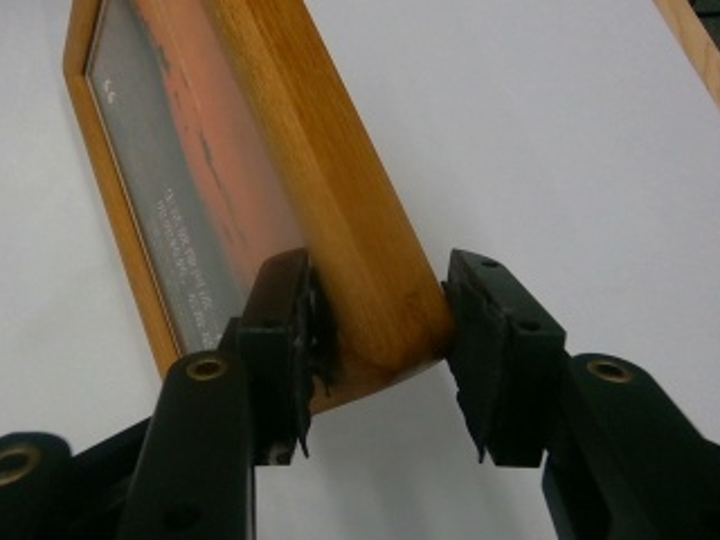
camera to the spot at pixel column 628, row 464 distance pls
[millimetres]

55 millimetres.

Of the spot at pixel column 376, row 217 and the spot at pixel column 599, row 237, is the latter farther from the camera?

Yes.

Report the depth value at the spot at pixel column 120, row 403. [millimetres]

177 millimetres.

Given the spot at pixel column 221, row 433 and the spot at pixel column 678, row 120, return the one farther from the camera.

The spot at pixel column 678, row 120.

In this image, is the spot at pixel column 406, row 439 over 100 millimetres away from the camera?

Yes.

